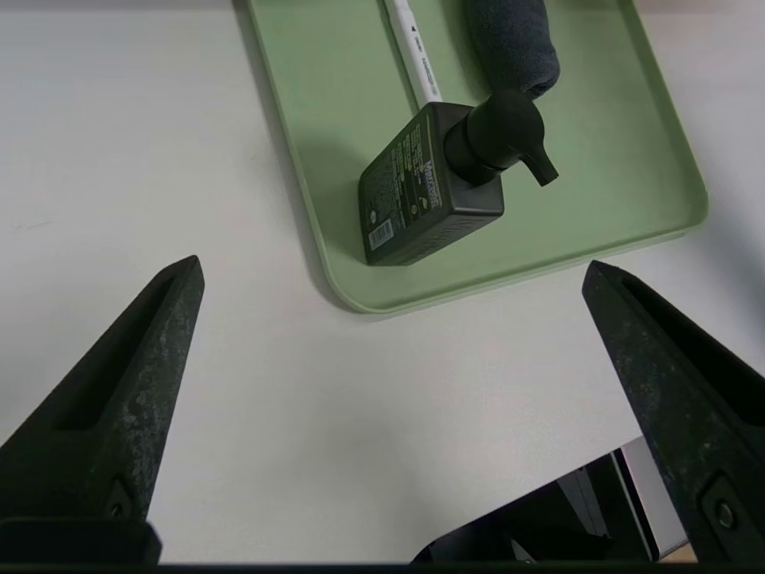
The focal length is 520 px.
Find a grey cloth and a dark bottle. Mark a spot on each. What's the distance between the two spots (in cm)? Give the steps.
Grey cloth: at (507, 22), depth ~ 37.8 cm
Dark bottle: at (429, 180), depth ~ 25.7 cm
Offset in the image plane ~ 16.2 cm
Depth offset = 37.8 - 25.7 = 12.1 cm
Total distance = sqrt(offset in the image plane**2 + depth offset**2) = sqrt(16.2**2 + 12.1**2) = 20.2 cm
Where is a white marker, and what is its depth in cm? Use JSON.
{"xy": [411, 66], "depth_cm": 37.2}
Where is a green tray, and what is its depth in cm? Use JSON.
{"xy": [624, 200], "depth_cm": 43.8}
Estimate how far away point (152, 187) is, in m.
0.299
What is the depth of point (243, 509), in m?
0.278
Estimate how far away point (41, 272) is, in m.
0.268
